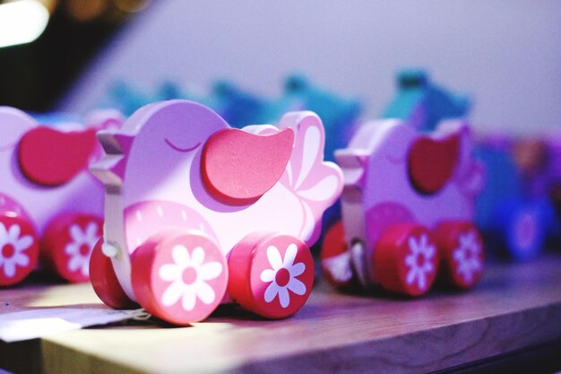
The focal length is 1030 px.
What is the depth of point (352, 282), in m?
0.588
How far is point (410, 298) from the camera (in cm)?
56.5
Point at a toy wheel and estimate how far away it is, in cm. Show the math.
Pixel: (179, 276)
Edges: (132, 264), (225, 288)
Span in the image = √((225 − 132)² + (288 − 264)²) = 96 px
True span ≈ 4.3 cm
Depth = focal length × true span / span in the image = 1030 × 4.3 / 96 = 46.1 cm
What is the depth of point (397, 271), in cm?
55.1
